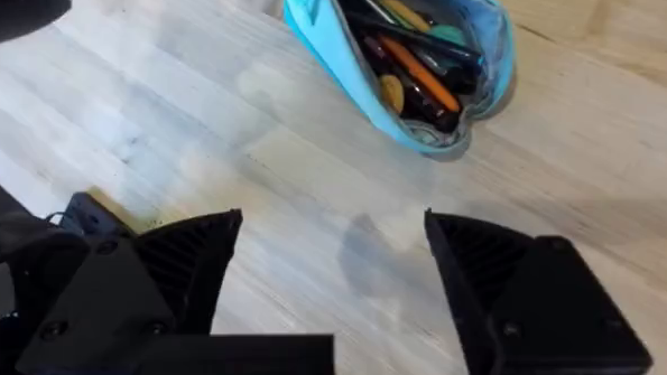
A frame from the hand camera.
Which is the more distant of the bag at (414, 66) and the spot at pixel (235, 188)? The spot at pixel (235, 188), I'd say.
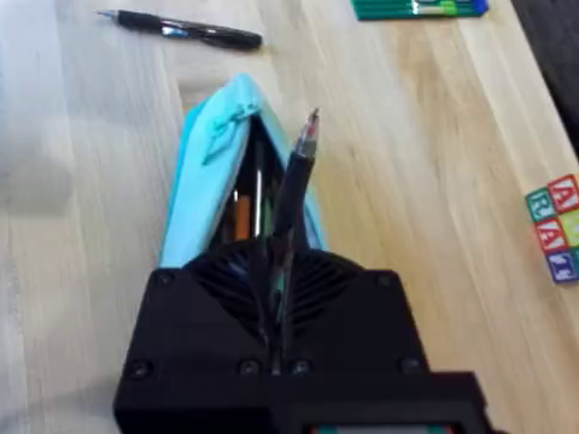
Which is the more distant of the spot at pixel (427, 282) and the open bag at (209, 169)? The spot at pixel (427, 282), I'd say.
